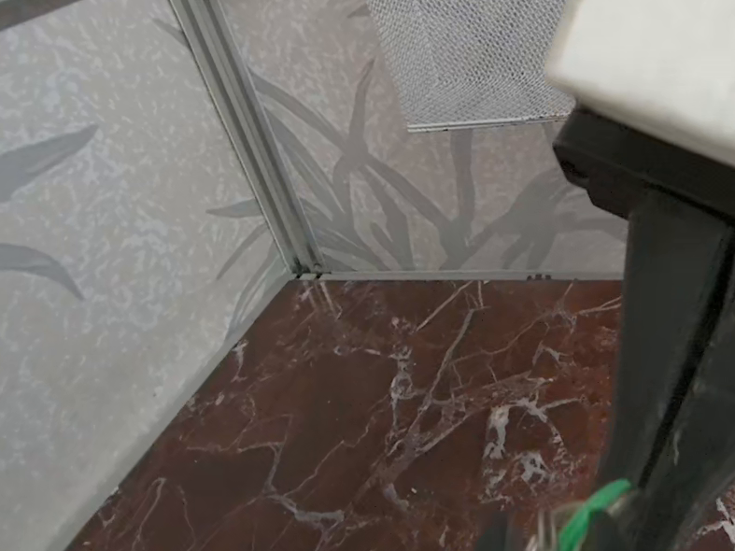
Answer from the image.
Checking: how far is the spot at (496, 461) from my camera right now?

About 20.3 inches from the camera.

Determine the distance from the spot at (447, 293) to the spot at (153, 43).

Close to 15.4 inches.

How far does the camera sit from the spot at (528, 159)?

Maybe 26.7 inches.

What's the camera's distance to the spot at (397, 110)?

28.3 inches from the camera.

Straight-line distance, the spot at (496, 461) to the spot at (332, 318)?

I get 11.2 inches.

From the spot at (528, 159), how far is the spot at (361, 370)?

approx 10.7 inches

